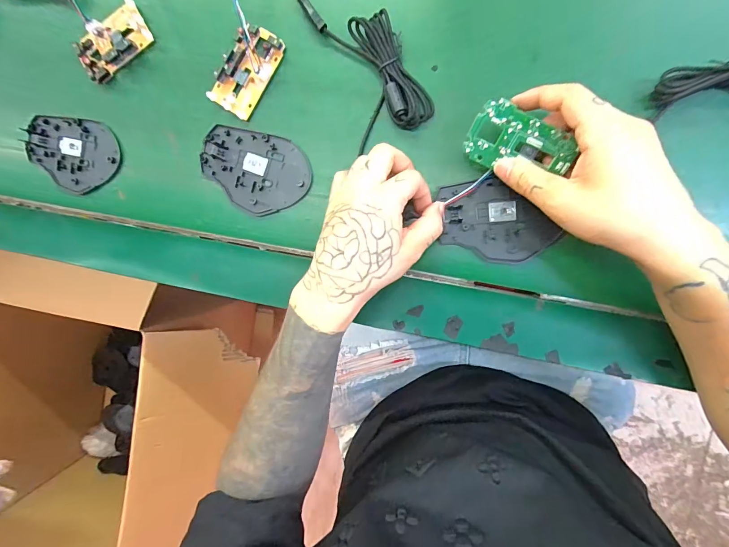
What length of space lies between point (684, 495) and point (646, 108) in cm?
118.6

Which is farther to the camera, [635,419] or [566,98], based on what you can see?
[635,419]

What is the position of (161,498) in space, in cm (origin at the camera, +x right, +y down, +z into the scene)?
(-31.2, 34.5, 54.8)

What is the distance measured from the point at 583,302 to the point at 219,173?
34.8 cm

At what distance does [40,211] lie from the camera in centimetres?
38.8

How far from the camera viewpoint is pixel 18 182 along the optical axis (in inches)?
15.52

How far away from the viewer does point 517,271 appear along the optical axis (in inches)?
12.21

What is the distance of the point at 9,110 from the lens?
0.388m

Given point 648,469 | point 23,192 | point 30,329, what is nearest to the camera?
point 23,192

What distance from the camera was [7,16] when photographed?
393 mm

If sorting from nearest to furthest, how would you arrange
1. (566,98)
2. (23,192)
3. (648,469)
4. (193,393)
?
1. (566,98)
2. (23,192)
3. (193,393)
4. (648,469)

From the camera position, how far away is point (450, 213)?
0.310 m

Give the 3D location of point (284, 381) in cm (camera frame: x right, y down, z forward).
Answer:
(-6.3, 8.5, 28.0)

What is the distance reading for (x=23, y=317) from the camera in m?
0.707

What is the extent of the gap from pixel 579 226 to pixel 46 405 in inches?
42.16

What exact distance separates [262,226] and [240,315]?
1.395ft

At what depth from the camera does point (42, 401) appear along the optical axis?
786mm

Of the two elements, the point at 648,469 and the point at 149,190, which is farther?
the point at 648,469

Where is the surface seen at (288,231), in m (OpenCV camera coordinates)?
(-0.072, -0.040, 0.339)

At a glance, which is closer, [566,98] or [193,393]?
[566,98]

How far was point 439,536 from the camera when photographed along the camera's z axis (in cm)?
24.7

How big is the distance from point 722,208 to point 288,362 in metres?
0.361

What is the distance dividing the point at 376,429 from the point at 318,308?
0.770 feet
